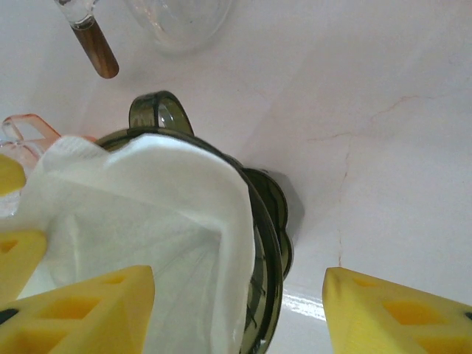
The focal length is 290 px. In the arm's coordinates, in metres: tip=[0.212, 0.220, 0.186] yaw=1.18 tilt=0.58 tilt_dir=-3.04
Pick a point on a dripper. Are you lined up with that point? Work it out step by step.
Dripper: pixel (269, 251)
Going straight down, the gripper lands at: (238, 280)
Gap right in the image ≈ 0.010 m
Gap up in the image ≈ 0.010 m
Image right, in the arm's axes = (cos(yaw), sin(yaw)) = (cos(1.18), sin(1.18)) = (0.381, 0.925)
Image up, in the arm's axes = (-sin(yaw), cos(yaw)) = (-0.925, 0.381)
Move = gap right * image right + gap up * image up = 0.010 * (0.381, 0.925) + 0.010 * (-0.925, 0.381) = (-0.005, 0.013) m
New position = tip + move = (0.212, 0.220) + (-0.005, 0.013) = (0.207, 0.233) m
Distance to move = sqrt((-0.005)^2 + 0.013^2) = 0.014 m
Lined up (within 0.02 m)? 0.014 < 0.02, so yes
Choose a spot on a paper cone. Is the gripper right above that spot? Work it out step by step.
Paper cone: pixel (140, 206)
Going straight down, the gripper lands at: (238, 280)
Gap right in the image ≈ -0.052 m
Gap up in the image ≈ 0.022 m
Image right, in the arm's axes = (cos(yaw), sin(yaw)) = (cos(1.18), sin(1.18)) = (0.381, 0.925)
Image up, in the arm's axes = (-sin(yaw), cos(yaw)) = (-0.925, 0.381)
Move = gap right * image right + gap up * image up = -0.052 * (0.381, 0.925) + 0.022 * (-0.925, 0.381) = (-0.040, -0.040) m
New position = tip + move = (0.212, 0.220) + (-0.040, -0.040) = (0.172, 0.180) m
Distance to move = sqrt((-0.040)^2 + (-0.040)^2) = 0.057 m
Lined up (within 0.02 m)? 0.057 >= 0.02, so no
